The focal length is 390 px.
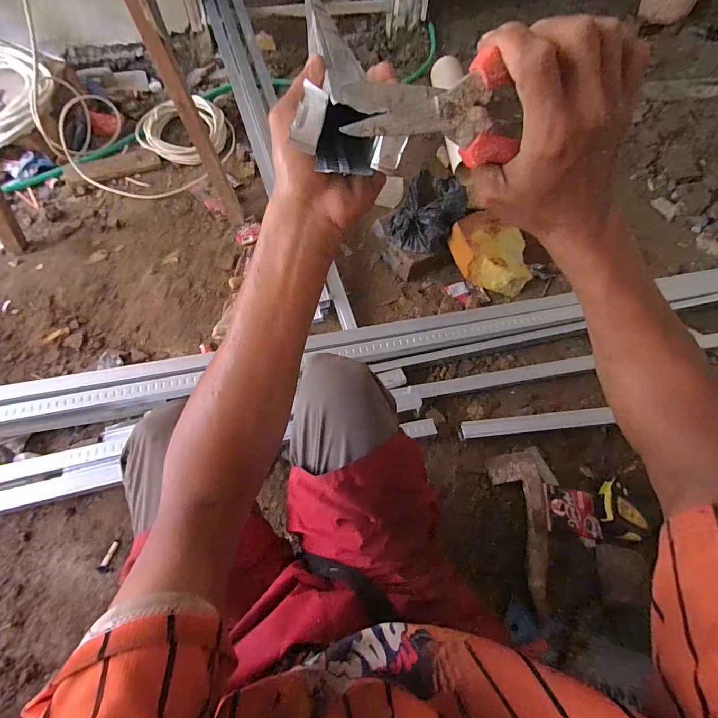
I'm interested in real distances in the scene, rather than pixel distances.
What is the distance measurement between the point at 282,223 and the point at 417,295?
829 mm

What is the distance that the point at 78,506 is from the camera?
0.772 metres

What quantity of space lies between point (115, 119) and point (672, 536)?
1.842 metres

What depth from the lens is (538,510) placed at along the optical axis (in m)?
0.743

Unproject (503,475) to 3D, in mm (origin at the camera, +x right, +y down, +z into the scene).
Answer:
(291, 234, 780)

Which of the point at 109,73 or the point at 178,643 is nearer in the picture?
the point at 178,643

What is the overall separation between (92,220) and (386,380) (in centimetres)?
106.2

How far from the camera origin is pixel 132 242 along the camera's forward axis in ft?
3.817

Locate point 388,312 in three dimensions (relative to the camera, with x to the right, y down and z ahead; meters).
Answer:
(0.080, -0.125, 1.048)

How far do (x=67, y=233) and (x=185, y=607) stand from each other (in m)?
1.349

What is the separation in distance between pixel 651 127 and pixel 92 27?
6.698 feet

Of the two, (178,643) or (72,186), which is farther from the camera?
(72,186)

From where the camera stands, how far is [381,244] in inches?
44.67

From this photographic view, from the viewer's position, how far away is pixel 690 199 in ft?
3.872

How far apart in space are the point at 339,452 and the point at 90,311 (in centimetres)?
92.3

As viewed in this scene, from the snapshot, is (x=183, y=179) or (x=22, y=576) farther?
(x=183, y=179)

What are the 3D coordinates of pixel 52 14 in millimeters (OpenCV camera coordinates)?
(-1057, -1191, 1339)

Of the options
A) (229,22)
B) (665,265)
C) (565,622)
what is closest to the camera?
(565,622)

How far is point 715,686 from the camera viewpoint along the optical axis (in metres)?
0.202

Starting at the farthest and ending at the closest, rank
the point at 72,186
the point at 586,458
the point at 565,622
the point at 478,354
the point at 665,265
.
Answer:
the point at 72,186
the point at 665,265
the point at 478,354
the point at 586,458
the point at 565,622

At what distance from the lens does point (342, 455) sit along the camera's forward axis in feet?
1.467

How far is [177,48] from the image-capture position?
1515mm

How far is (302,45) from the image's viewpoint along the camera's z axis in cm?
158.3
